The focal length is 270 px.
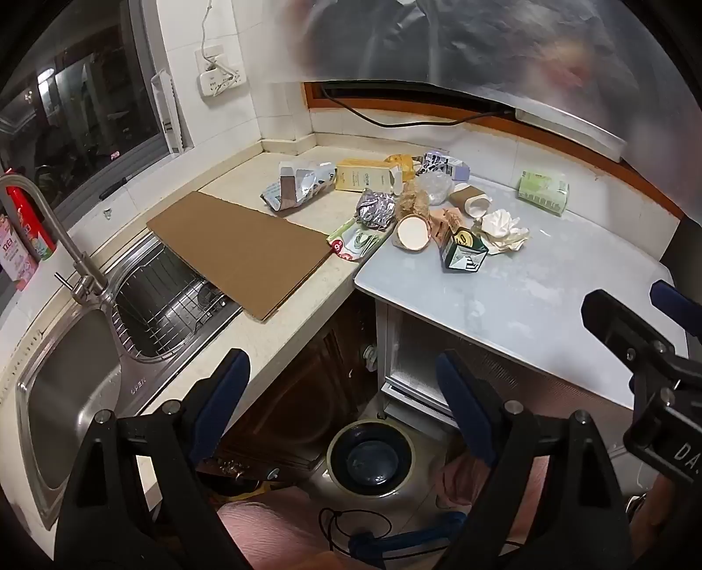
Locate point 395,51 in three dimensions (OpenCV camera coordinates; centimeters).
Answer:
(9.3, -44.2, 38.8)

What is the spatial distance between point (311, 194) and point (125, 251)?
49.6 cm

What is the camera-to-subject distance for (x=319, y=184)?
0.47 metres

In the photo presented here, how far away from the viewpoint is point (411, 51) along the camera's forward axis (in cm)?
37.7

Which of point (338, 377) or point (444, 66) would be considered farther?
point (338, 377)

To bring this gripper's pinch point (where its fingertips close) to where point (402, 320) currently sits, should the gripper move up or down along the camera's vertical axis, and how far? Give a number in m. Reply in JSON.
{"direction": "down", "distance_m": 0.034}

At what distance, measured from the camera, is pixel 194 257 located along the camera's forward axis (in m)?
0.42

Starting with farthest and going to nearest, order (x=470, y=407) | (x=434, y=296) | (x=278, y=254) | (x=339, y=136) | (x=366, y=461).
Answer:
(x=366, y=461)
(x=339, y=136)
(x=278, y=254)
(x=434, y=296)
(x=470, y=407)

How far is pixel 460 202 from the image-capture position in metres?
0.43

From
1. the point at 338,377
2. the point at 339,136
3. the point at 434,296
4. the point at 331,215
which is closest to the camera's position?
the point at 434,296

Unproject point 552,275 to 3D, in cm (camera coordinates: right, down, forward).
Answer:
(31.0, -0.2, 32.4)

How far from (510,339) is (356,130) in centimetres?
61.6

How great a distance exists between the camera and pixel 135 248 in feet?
1.66

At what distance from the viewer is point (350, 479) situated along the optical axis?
73.1 centimetres

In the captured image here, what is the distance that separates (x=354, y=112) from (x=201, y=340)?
0.58m

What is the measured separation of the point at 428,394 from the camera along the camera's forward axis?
0.54 metres

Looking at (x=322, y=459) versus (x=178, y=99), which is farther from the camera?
(x=322, y=459)

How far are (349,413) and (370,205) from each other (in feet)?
2.18

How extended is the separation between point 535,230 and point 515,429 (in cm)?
45.5

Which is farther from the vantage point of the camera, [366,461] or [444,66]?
[366,461]

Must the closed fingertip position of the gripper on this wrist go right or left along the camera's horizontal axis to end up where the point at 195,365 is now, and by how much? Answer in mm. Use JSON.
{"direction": "left", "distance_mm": 188}

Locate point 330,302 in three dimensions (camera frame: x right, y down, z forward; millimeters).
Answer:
(-22, 35, 351)

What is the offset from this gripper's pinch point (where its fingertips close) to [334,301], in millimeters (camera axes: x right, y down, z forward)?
(-16, -1, 228)

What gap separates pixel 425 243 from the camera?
1.214ft

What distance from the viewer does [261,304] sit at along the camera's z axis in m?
0.33

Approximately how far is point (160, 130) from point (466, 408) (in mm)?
897

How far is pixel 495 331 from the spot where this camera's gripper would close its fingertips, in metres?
0.23
